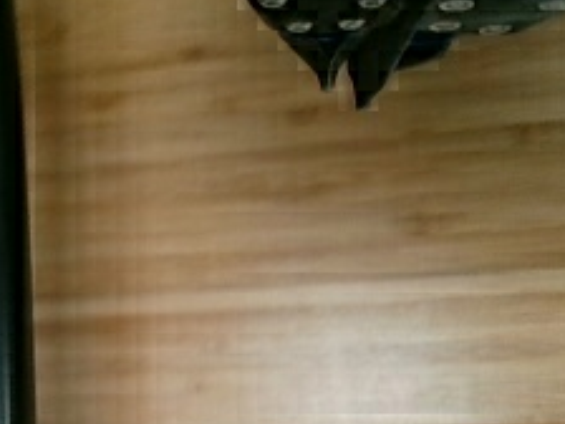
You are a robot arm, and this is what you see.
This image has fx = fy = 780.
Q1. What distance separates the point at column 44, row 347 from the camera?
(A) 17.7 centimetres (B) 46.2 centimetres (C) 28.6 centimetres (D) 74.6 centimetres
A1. C

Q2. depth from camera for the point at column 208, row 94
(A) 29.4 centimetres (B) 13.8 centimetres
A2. A

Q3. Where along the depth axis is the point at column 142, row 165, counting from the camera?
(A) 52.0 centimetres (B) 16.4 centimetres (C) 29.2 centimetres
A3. C

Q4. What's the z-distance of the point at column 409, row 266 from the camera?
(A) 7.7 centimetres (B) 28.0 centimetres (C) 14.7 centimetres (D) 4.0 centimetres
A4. B

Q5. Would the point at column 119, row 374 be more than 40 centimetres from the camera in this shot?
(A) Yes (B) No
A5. B

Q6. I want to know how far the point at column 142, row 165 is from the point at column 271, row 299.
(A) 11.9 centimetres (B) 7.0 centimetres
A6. B

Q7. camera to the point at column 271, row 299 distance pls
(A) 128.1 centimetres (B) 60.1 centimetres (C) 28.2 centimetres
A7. C

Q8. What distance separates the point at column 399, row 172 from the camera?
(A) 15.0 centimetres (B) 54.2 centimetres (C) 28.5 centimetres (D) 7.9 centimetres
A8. C

